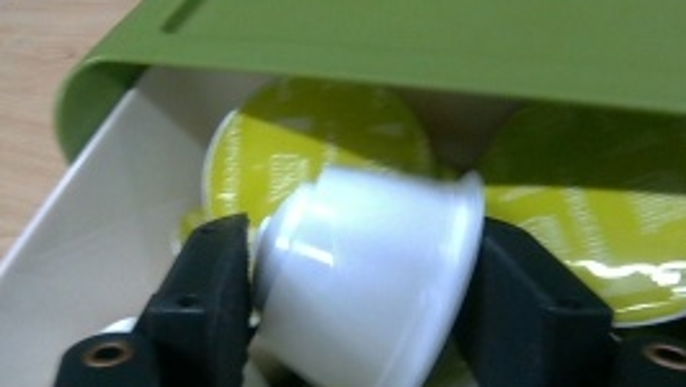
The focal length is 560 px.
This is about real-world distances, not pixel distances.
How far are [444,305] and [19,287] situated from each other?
81 mm

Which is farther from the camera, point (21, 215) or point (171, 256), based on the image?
point (21, 215)

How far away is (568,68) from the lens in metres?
0.093

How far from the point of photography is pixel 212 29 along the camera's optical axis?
0.125 m

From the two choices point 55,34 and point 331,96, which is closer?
point 331,96

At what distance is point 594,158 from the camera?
4.51 inches

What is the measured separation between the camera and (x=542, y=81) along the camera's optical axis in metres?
0.091

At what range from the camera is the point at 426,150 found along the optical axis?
13.3 cm

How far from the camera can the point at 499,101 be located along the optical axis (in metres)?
0.130

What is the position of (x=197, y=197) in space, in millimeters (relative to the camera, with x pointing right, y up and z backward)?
(-39, -1, -148)

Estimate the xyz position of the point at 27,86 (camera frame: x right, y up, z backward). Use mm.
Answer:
(-215, 73, -369)

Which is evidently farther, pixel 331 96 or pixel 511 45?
pixel 331 96

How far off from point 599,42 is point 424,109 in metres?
0.043

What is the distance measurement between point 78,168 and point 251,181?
37mm

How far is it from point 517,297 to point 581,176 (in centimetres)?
4.6

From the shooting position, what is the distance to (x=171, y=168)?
0.459ft

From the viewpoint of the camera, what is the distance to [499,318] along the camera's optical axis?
83mm
